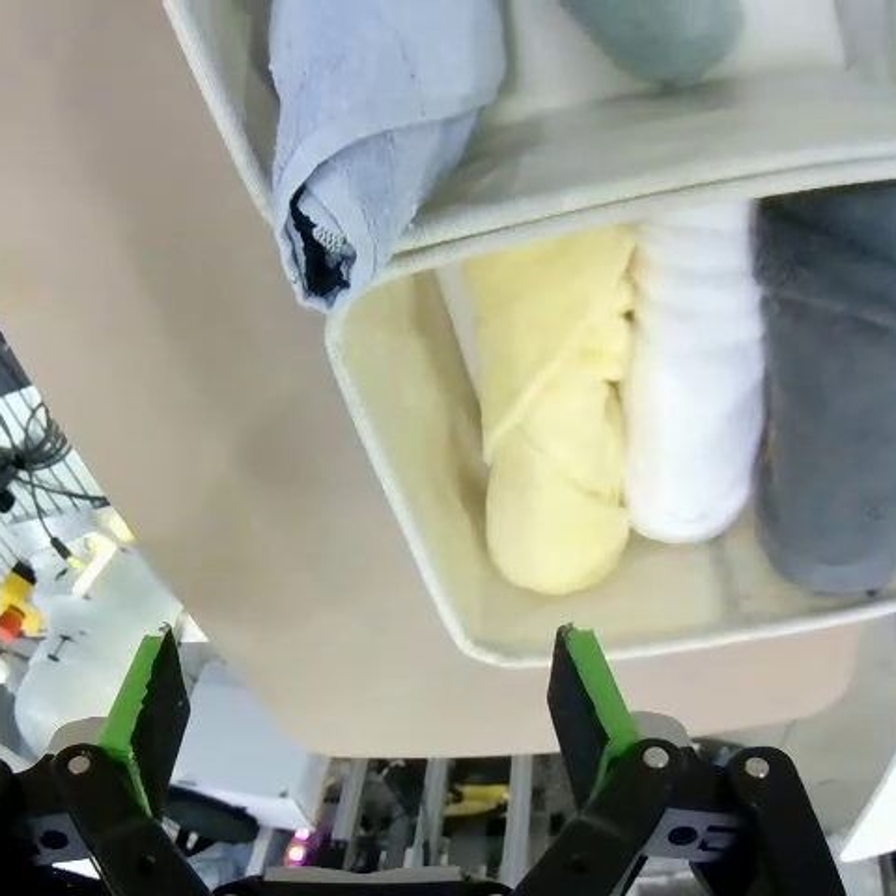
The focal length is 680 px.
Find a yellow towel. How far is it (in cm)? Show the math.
Location: (555, 420)
Edge pixels: (479, 420), (620, 406)
Size in the image = sqrt((620 - 479)**2 + (420 - 406)**2) = 142 px
Actual size ~ 7.1 cm
Distance = focal length * actual size / size in the image = 680 * 7.1 / 142 = 34.0 cm
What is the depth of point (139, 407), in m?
0.47
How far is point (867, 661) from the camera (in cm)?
166.9
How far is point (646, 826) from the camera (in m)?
0.08
